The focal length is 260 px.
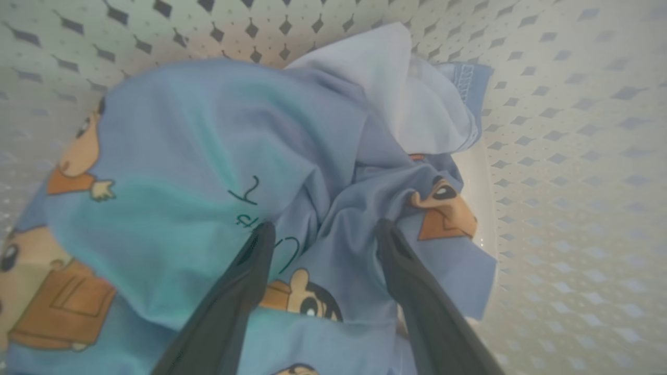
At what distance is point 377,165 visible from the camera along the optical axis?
11.3 cm
